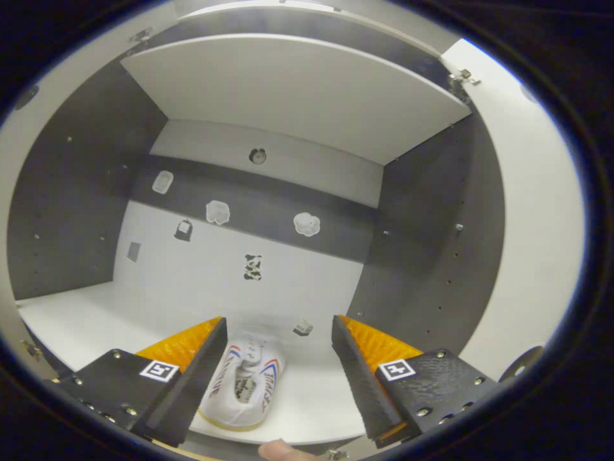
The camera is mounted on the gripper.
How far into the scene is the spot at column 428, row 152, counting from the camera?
25.2 centimetres or so.

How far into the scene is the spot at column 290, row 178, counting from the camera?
38.1 centimetres or so.

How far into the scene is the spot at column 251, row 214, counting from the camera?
36.5 centimetres or so.

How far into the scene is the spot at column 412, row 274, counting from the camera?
22.9 centimetres or so.

